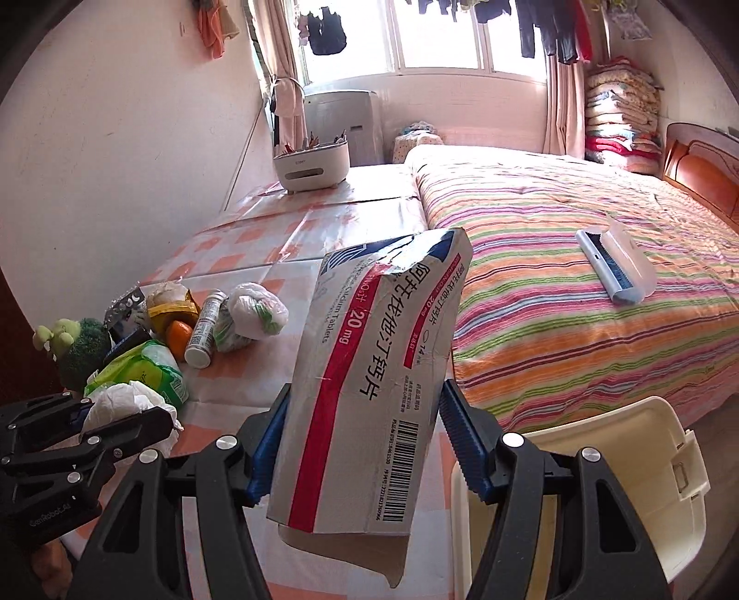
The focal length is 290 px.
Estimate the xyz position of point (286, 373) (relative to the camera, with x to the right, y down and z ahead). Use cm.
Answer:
(-7.4, 5.3, 24.1)

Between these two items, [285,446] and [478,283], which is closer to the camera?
[285,446]

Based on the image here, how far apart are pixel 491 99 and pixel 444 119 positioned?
518mm

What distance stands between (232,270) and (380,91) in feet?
8.058

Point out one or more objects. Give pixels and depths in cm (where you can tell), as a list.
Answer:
- tissue [120, 401]
- cream bin [614, 466]
- striped bed [577, 286]: 27.1 cm

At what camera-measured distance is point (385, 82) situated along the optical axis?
6.181 ft

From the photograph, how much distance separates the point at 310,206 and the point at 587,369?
1.992 feet

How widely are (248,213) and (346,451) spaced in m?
0.731

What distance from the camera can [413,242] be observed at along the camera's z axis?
116mm

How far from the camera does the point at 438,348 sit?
10.1 cm

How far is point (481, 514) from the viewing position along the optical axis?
0.134 m

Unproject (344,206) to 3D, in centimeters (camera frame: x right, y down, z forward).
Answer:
(-5.3, -23.1, 57.6)

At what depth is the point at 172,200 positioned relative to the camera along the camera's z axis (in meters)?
0.719

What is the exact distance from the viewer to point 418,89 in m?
1.898

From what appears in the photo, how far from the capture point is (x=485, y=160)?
84.2cm

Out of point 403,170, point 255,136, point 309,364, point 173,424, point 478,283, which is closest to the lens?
point 309,364

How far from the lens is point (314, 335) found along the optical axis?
9.7 cm

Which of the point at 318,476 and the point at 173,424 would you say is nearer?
the point at 318,476
